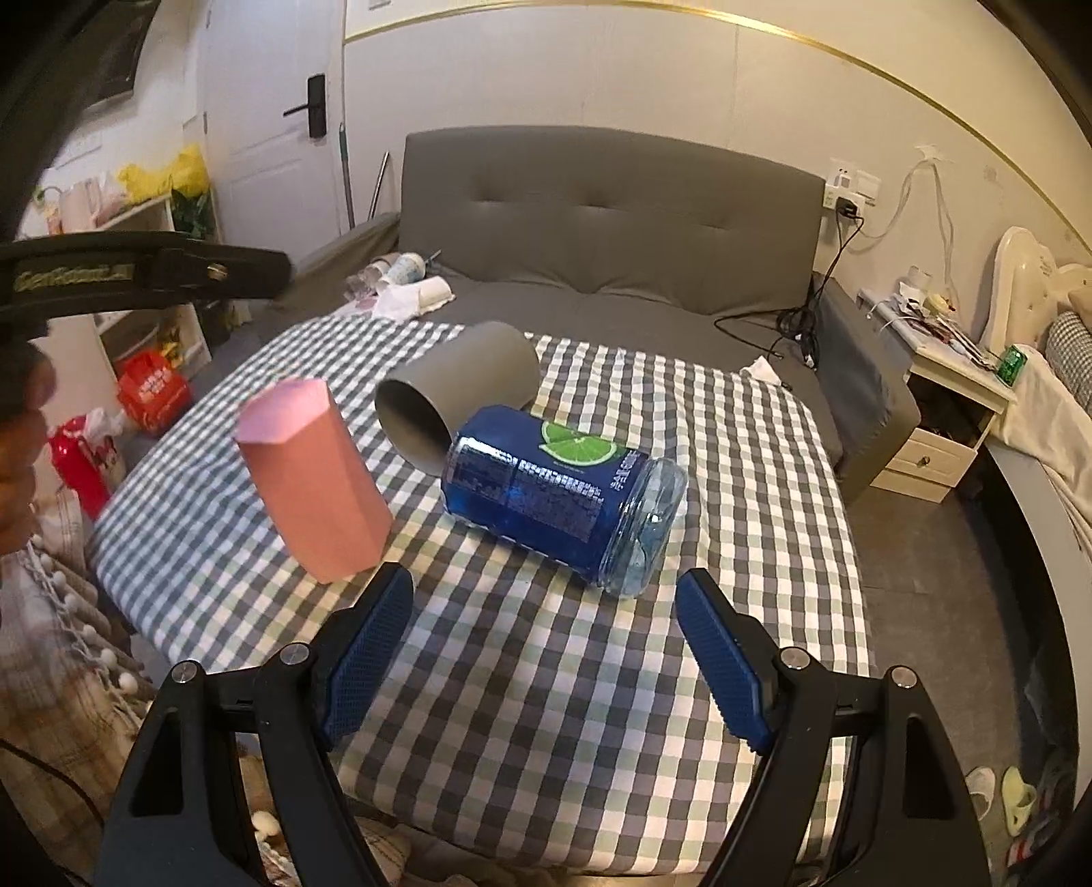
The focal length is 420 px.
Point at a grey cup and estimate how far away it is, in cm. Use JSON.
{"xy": [454, 393], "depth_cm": 23.3}
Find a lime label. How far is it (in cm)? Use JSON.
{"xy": [564, 488], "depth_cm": 18.1}
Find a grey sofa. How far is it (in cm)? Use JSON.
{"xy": [615, 226], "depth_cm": 93.9}
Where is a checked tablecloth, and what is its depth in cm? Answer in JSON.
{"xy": [547, 649], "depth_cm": 18.8}
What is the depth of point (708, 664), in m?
0.09
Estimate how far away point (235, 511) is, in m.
0.23
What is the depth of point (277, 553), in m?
0.21
